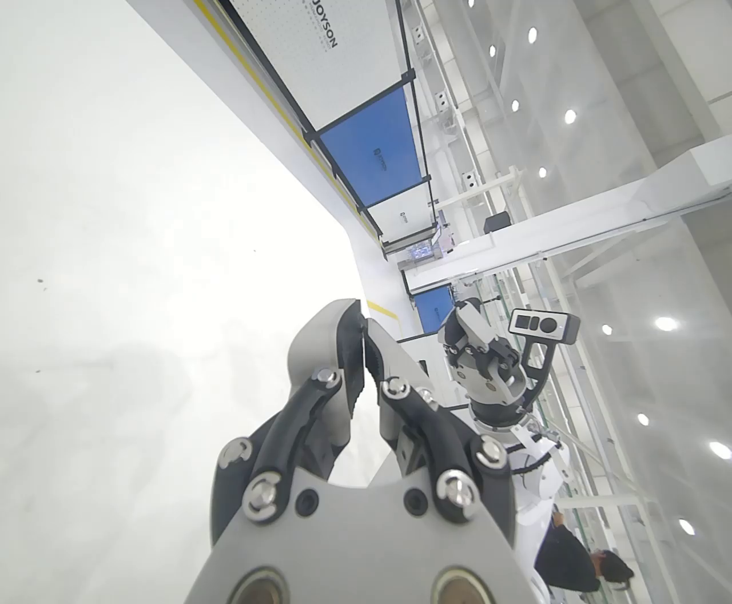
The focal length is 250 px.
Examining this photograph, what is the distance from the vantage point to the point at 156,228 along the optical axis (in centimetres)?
20.7

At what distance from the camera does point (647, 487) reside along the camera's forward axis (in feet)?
10.818

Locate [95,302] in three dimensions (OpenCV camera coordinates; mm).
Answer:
(-161, -1, 158)

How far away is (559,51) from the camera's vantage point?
2907 mm

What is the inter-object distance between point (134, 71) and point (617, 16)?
433.1 centimetres

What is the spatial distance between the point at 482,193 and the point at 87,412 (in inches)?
181.07

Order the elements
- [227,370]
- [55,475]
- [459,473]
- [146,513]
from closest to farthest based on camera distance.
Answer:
[459,473], [55,475], [146,513], [227,370]

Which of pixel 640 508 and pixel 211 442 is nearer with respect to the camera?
pixel 211 442

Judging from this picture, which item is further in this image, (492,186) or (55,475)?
(492,186)

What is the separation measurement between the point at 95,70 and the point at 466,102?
210.35 inches

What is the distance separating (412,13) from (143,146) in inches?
201.43

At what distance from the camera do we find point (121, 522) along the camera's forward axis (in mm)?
144

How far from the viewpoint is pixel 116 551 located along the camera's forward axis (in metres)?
0.139

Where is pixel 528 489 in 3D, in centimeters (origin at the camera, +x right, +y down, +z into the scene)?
(19.4, 21.0, 28.9)

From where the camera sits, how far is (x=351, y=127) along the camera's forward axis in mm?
1630

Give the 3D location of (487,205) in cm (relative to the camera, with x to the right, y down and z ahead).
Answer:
(208.3, -158.5, 405.7)

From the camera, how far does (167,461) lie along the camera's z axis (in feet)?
0.571

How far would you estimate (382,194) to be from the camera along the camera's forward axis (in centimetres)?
222.4

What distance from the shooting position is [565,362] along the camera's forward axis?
12.915ft

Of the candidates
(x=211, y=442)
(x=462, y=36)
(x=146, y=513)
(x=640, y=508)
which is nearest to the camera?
(x=146, y=513)

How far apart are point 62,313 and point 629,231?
3.607 meters

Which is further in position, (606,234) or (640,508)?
(640,508)

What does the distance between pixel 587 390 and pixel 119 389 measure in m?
5.174
